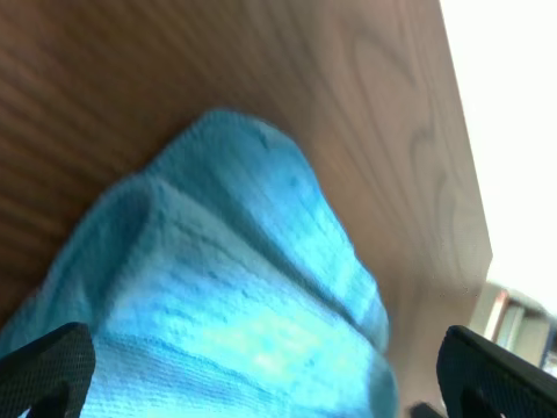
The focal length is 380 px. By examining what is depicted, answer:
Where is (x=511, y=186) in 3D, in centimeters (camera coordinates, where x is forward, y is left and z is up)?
(52.0, -31.4, 3.1)

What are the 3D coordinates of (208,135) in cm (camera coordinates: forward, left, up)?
(14.5, 2.7, 2.9)

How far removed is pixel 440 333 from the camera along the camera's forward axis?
0.570m

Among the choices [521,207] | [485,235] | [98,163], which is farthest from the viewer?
[485,235]

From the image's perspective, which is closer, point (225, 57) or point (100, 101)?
point (100, 101)

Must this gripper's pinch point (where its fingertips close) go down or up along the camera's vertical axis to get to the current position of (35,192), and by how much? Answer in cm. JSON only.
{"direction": "up", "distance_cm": 3.9}

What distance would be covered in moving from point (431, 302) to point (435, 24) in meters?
0.331

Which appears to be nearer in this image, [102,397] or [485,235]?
[102,397]

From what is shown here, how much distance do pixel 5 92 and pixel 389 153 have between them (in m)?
0.244

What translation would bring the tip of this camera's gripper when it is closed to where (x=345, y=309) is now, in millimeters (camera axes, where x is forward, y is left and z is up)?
(172, -52, -37)

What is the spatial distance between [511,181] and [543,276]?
1.332ft

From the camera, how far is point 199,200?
0.479 feet

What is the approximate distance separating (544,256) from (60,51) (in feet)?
2.654

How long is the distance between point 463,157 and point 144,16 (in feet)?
1.342

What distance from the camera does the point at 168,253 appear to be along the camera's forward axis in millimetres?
129

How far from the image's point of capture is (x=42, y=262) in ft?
0.369

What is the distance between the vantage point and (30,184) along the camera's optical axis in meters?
0.105

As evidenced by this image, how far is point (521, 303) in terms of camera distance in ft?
3.372

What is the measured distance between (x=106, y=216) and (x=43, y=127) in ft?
0.105

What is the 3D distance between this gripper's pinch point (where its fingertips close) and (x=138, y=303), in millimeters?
52

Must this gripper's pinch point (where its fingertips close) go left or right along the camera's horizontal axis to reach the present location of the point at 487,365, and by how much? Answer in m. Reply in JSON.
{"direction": "right", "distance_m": 0.046}

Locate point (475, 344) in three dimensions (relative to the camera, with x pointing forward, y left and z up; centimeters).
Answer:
(8.2, -4.2, -2.9)

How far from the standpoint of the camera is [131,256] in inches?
4.77

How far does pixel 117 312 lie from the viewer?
121mm

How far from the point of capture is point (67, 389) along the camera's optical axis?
0.274 feet

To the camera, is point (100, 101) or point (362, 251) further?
point (362, 251)

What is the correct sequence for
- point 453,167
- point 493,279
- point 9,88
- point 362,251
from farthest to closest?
point 493,279, point 453,167, point 362,251, point 9,88
